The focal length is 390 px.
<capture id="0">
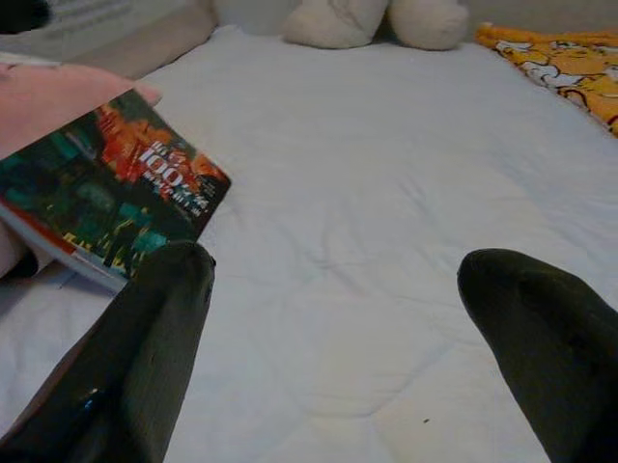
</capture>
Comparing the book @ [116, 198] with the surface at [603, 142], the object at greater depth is the surface at [603, 142].
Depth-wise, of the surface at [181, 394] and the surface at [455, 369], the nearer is the surface at [181, 394].
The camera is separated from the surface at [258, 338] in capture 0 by 0.28 m.
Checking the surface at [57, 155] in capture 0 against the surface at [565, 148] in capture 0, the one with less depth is the surface at [57, 155] in capture 0.
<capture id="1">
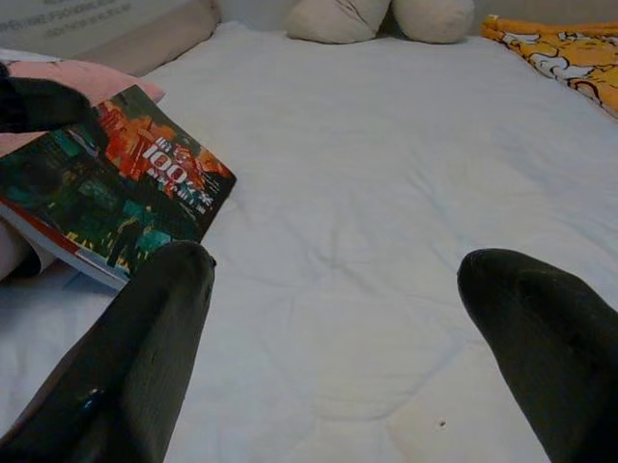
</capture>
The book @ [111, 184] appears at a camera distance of 0.31 m.
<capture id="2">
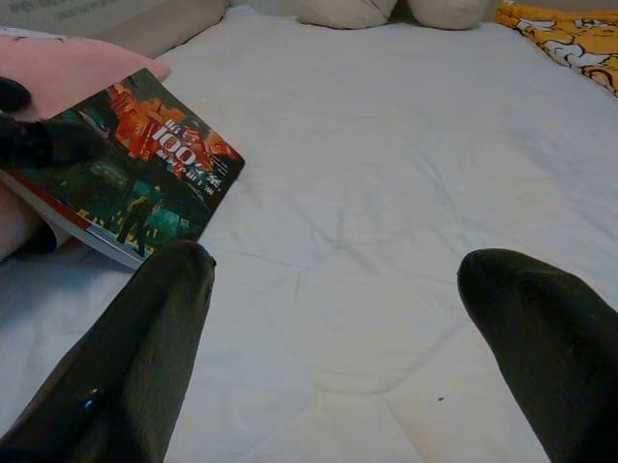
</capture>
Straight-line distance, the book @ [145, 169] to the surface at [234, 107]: 0.28 m.
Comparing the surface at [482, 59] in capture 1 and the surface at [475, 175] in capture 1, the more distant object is the surface at [482, 59] in capture 1.
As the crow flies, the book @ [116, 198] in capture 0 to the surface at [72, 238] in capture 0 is 0.05 m.
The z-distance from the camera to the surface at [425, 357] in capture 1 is 0.27 m.
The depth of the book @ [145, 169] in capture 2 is 0.34 m.
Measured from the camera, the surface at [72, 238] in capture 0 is 0.28 m away.
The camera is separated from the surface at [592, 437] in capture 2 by 0.06 m.
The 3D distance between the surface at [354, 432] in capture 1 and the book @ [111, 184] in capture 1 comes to 0.25 m.
